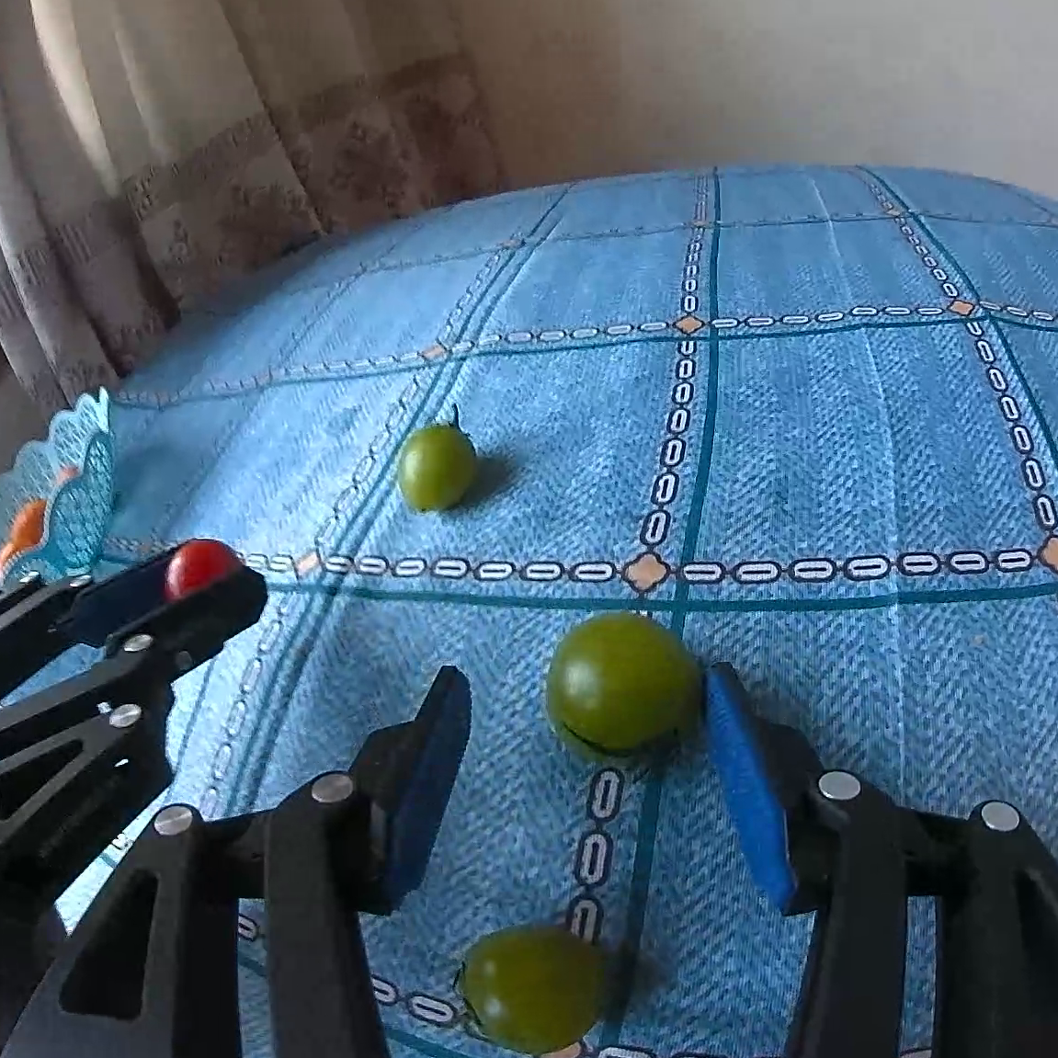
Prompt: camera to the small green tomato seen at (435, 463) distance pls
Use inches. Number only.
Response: 7.3

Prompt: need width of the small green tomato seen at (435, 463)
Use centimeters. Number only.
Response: 2.9

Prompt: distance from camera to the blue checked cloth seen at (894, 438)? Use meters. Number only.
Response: 0.166

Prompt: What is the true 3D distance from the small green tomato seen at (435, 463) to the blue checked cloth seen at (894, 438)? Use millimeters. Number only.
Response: 154

